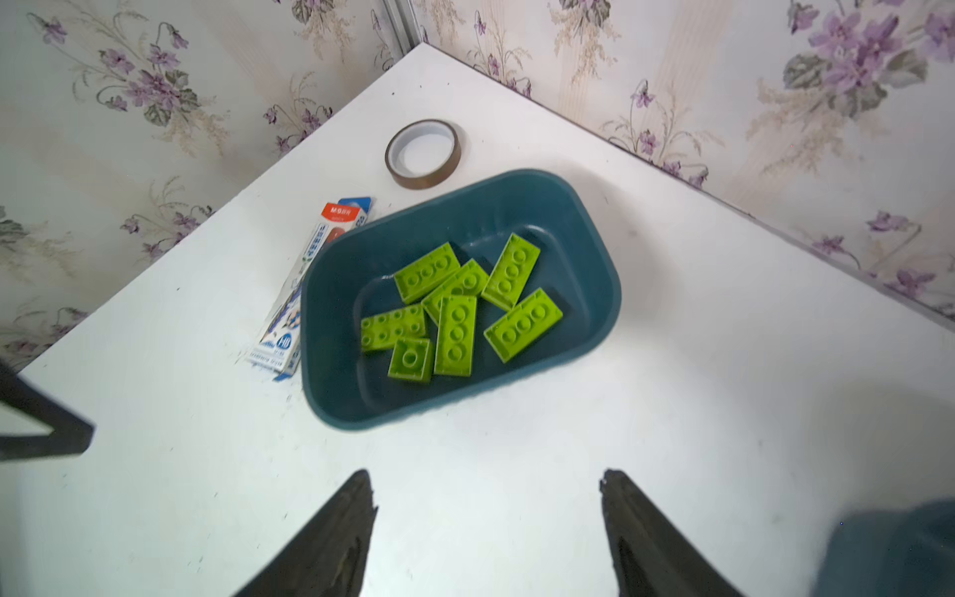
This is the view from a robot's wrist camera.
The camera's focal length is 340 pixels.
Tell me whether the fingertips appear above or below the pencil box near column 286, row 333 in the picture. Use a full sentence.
The fingertips appear below the pencil box near column 286, row 333 in the picture.
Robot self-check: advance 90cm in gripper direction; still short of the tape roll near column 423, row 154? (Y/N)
N
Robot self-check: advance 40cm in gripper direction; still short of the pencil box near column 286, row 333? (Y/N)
N
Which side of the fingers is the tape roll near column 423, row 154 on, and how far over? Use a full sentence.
The lateral shift required before the jaws line up with the tape roll near column 423, row 154 is 6.9cm to the left.
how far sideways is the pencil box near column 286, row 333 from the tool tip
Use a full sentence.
To line the gripper up with the pencil box near column 286, row 333, it needs to move 19.4cm to the left.
